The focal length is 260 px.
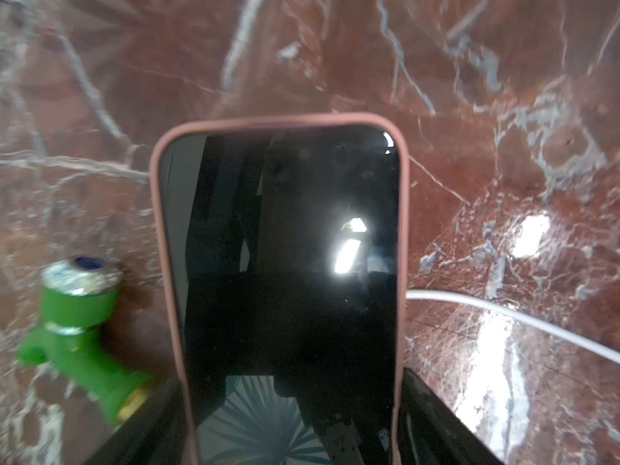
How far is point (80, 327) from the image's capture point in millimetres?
144

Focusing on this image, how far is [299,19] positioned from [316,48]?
0.021 metres

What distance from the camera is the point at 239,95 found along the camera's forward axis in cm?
16.3

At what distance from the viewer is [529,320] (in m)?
0.136

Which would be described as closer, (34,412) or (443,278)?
(443,278)

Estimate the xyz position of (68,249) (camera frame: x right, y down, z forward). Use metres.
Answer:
(-0.179, 0.012, 0.179)

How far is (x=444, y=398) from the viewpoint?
0.140 m

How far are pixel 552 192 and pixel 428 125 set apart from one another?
6.6 centimetres

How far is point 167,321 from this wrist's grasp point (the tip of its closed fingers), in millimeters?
111

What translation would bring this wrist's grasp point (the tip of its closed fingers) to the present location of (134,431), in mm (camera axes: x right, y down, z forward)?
(-36, -4, -34)

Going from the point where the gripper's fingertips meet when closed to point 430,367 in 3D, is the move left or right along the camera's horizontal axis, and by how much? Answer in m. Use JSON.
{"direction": "right", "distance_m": 0.070}

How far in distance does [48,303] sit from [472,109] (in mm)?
253

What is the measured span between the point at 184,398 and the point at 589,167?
19.9cm

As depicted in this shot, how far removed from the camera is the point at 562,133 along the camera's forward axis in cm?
13.7

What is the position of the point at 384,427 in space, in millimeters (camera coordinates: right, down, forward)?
(24, 60, 88)

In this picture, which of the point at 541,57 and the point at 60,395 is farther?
the point at 60,395

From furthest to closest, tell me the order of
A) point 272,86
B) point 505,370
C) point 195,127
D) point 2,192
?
point 2,192, point 272,86, point 505,370, point 195,127

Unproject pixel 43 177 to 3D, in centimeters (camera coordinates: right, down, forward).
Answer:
(-20.6, -4.0, 18.4)

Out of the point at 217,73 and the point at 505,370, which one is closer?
the point at 505,370

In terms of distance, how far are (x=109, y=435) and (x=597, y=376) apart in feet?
0.925

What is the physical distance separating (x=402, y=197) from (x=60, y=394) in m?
0.259

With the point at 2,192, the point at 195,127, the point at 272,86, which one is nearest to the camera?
the point at 195,127

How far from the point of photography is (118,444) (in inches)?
2.27

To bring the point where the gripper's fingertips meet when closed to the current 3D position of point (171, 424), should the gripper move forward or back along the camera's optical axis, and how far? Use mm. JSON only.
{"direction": "back", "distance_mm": 20}

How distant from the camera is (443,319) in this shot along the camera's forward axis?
0.141 m

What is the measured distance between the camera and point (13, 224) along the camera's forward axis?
0.187 metres

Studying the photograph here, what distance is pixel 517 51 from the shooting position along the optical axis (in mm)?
141
